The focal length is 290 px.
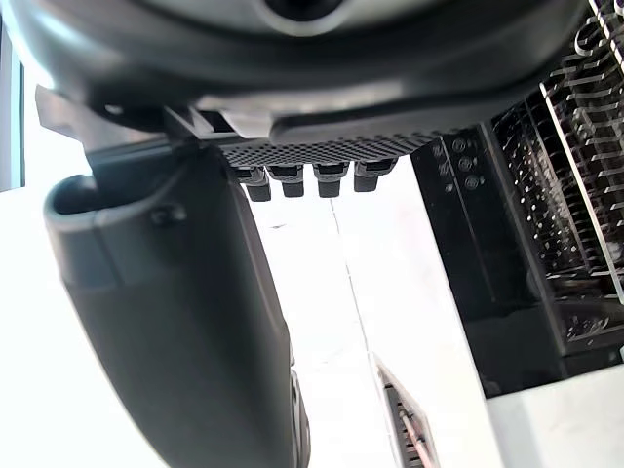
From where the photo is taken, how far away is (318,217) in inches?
33.54

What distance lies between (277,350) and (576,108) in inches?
19.94

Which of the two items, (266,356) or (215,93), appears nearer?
(215,93)

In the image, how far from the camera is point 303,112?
4.9 cm

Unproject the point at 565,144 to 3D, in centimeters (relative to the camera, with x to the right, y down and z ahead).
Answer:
(32.1, -12.2, 37.6)

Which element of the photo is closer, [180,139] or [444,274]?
[180,139]

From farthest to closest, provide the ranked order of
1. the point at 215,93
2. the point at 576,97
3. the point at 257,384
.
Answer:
the point at 576,97, the point at 257,384, the point at 215,93

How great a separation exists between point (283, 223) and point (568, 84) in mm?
661

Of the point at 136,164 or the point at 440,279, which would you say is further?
the point at 440,279

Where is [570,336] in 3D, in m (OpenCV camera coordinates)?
(0.282, 0.109, 0.324)

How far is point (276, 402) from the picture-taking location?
0.230ft

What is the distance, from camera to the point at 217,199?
5.5cm

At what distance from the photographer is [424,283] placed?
302mm

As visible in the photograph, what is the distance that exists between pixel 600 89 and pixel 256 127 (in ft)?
1.748

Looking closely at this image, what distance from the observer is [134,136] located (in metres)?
0.047

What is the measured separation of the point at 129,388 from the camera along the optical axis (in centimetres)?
5.6

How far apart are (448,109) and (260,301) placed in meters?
0.052

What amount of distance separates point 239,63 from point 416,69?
0.085 ft

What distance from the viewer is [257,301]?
0.064 meters

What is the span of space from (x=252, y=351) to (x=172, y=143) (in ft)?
0.142

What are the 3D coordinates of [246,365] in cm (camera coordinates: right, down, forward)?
(-1.5, 2.6, 6.2)

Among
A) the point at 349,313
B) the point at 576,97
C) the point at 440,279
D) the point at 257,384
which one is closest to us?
the point at 257,384

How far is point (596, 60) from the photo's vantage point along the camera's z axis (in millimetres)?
380
